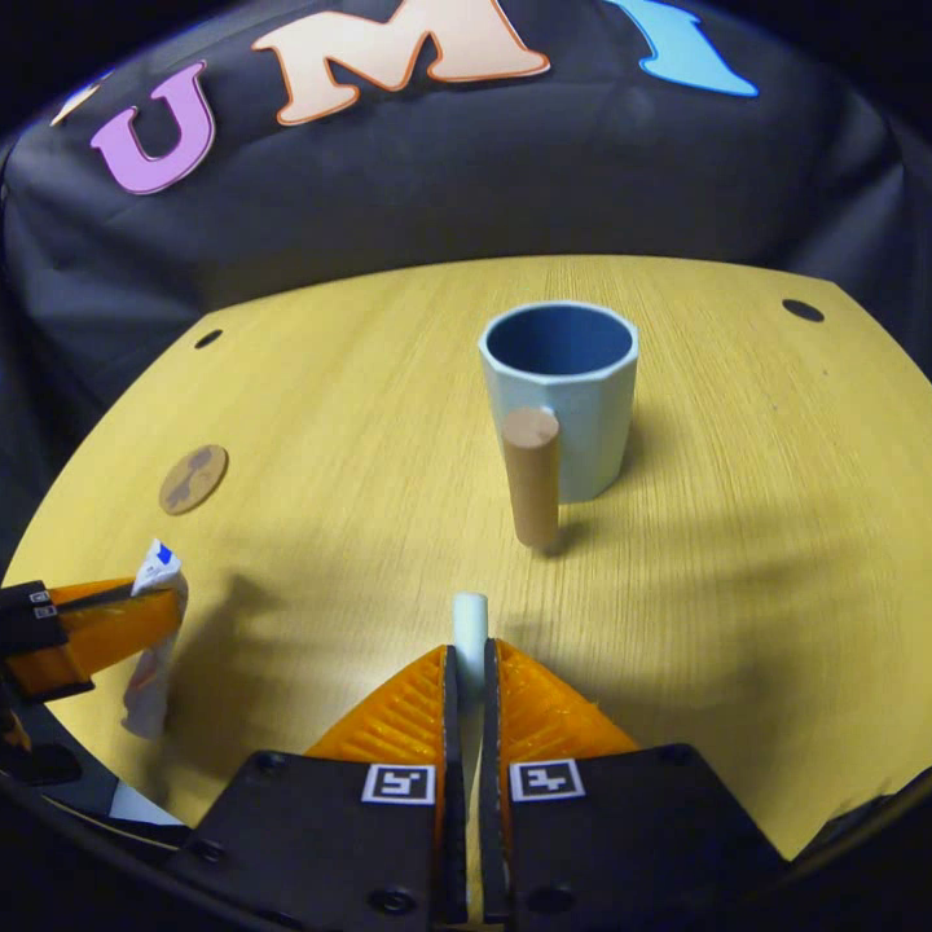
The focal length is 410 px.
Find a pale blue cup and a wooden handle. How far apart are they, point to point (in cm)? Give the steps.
Pale blue cup: pixel (555, 347), depth ≈ 22.6 cm
Wooden handle: pixel (527, 425), depth ≈ 15.7 cm
Difference across the image ≈ 6.8 cm
Depth difference = 22.6 − 15.7 = 6.9 cm
Straight-line distance = √(difference across the image² + depth difference²) = √(6.8² + 6.9²) = 9.7 cm
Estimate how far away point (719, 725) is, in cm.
13.9
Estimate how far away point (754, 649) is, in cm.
16.0
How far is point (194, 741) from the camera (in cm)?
17.1
